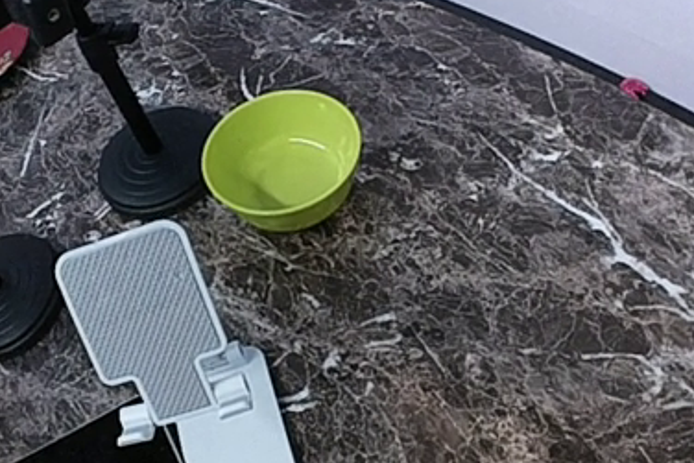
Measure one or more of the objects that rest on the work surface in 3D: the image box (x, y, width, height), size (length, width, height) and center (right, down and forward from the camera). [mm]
1. green bowl: [201, 90, 161, 142]; [116, 108, 51]; [-46, -43, 457] mm

